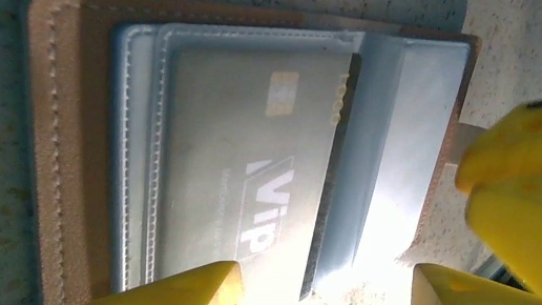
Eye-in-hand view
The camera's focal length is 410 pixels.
(1) Quick check: fingertips to the grey card located at (247, 156), along the approach axis, how far?
Solution: 0.02m
(2) Side of the grey card located at (247, 156) with respect to the end effector: left or right?
A. right B. left
Solution: B. left
(3) can u tell if the card holder located at (79, 145) is left or right of gripper
A. right B. left
Solution: B. left
(4) Compute the up-down displacement of the card holder located at (79, 145) from the gripper's pointing axis in the gripper frame.
A. down 0.04m B. up 0.04m
Solution: B. up 0.04m
